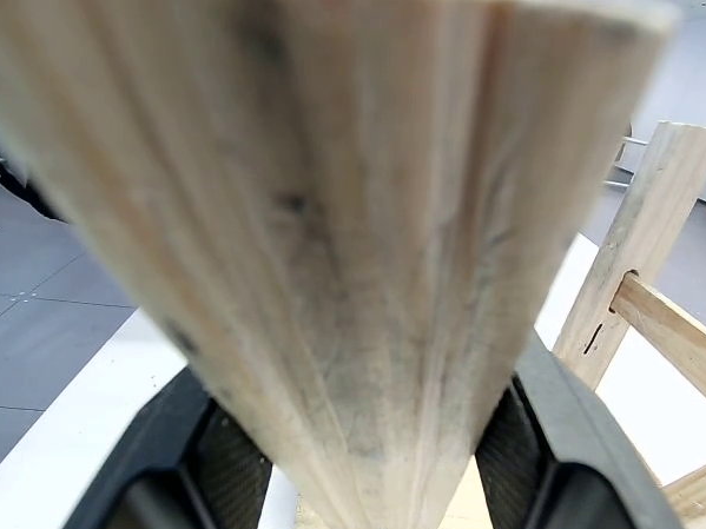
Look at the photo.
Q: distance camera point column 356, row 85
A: About 4.1 centimetres.
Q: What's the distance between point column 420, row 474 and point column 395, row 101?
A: About 6.5 centimetres.
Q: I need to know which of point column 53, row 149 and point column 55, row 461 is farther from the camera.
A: Point column 55, row 461.
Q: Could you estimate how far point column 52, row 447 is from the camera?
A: About 23.3 centimetres.
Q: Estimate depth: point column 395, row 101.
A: About 4.2 centimetres.
